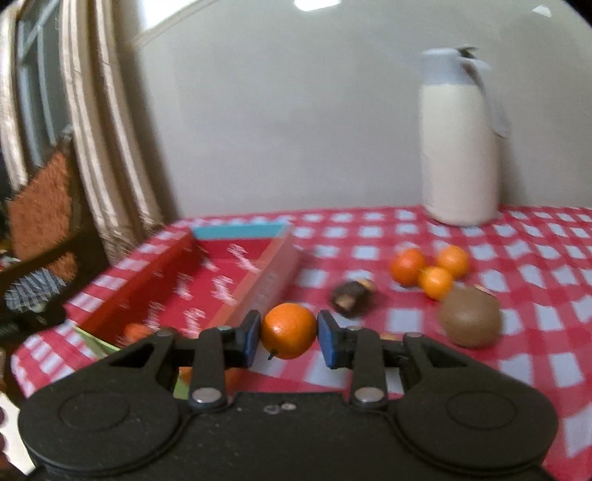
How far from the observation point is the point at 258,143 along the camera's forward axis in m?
0.564

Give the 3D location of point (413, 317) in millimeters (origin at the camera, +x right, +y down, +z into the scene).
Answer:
(116, 62, 234)

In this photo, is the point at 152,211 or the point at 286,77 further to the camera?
the point at 152,211

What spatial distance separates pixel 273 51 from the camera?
451 millimetres

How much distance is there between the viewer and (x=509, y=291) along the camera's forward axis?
21.9cm

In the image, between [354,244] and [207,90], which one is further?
[207,90]

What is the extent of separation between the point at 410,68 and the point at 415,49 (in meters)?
0.042

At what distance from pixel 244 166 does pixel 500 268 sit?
1.773ft

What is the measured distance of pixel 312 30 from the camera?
404mm

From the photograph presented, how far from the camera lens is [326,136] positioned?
506 mm

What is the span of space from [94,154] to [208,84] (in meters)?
0.351

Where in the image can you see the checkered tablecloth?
(537,355)

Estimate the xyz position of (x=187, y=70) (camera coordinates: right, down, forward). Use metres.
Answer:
(-0.243, -0.436, 0.528)

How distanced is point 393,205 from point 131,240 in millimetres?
664

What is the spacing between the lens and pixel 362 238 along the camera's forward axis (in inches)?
15.56

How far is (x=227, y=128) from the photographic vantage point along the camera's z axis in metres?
0.573

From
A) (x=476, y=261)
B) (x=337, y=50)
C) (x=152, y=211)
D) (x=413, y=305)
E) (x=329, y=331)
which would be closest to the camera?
(x=329, y=331)

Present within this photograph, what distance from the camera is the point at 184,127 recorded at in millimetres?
610
